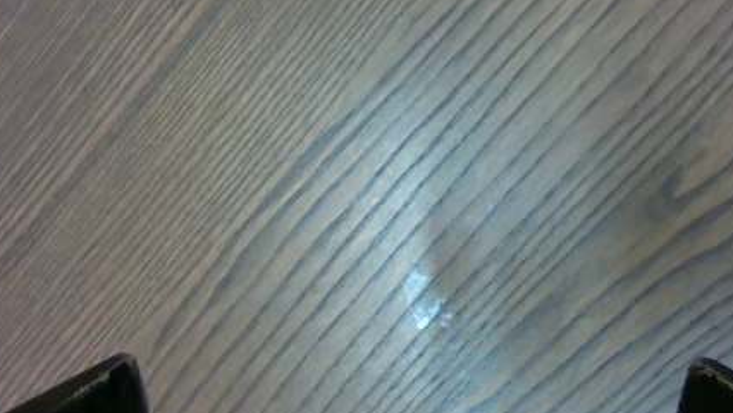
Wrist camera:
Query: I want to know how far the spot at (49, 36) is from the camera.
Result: About 29.1 cm.
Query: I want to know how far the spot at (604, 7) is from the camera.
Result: About 21.0 cm.
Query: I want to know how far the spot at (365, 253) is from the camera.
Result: About 24.3 cm.
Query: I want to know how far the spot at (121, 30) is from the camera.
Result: About 27.8 cm.
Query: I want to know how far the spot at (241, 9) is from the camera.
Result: About 25.8 cm.
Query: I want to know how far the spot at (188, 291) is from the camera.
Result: About 27.1 cm.
